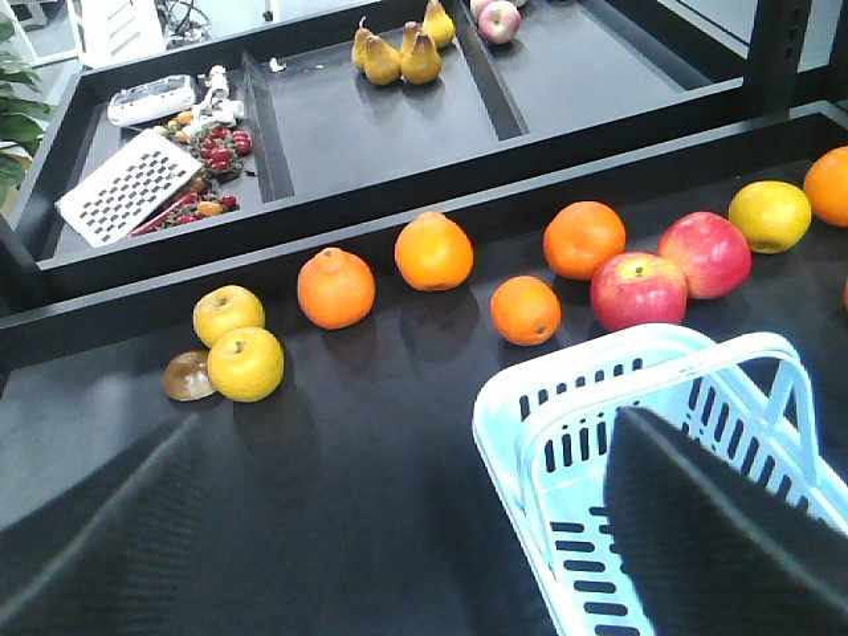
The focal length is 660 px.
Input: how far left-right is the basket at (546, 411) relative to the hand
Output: right 8.0 centimetres
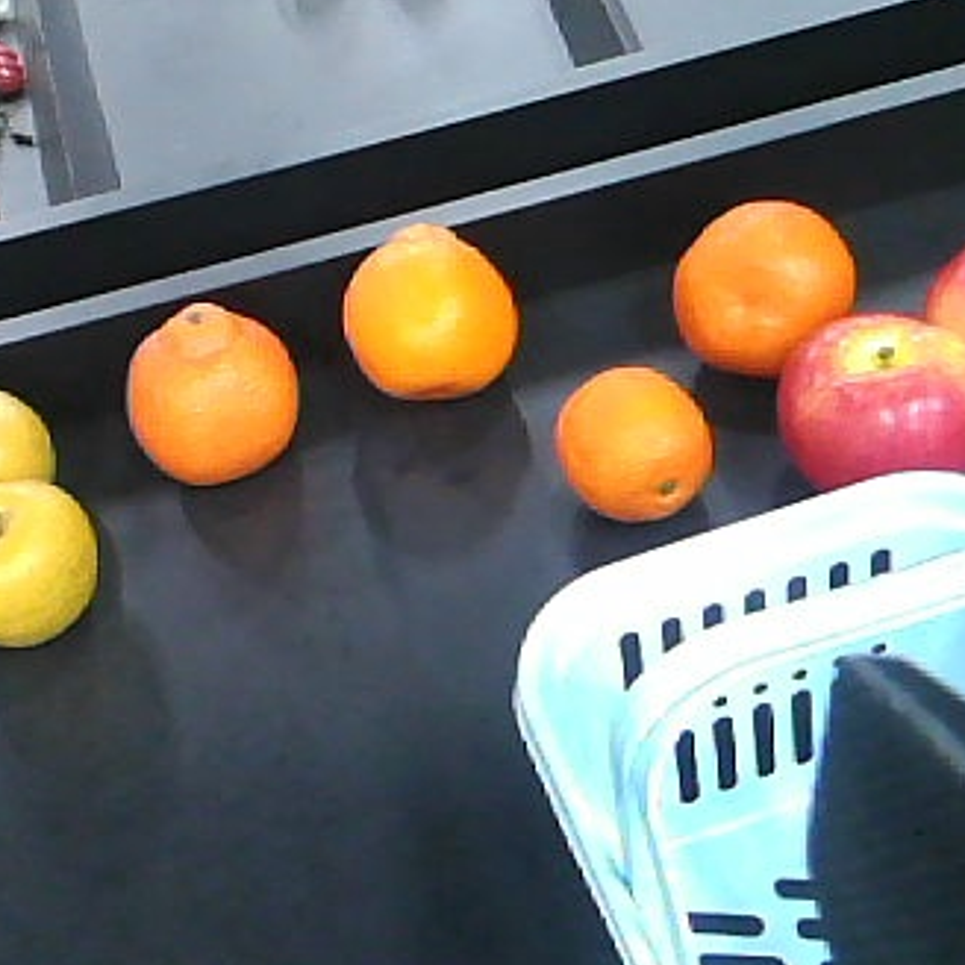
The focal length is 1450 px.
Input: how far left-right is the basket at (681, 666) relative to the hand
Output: right 8.0 centimetres
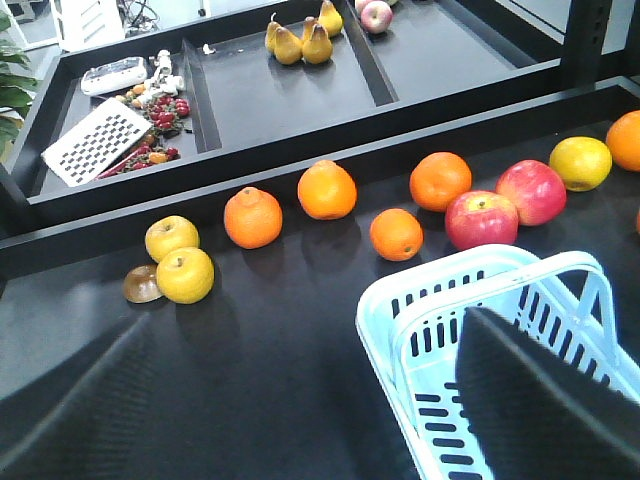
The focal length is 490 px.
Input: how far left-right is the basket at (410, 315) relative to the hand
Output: right 7.7 centimetres
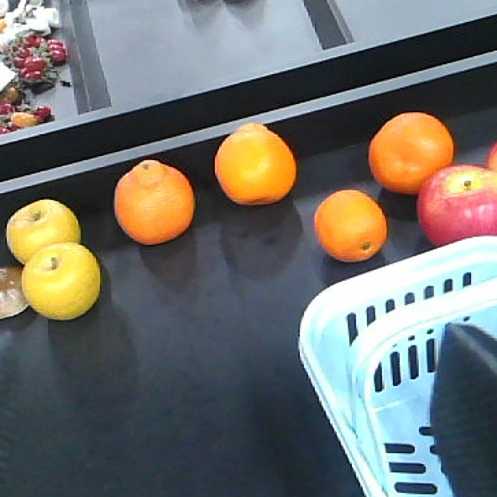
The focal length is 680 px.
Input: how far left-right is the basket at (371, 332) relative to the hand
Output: right 7.9 centimetres
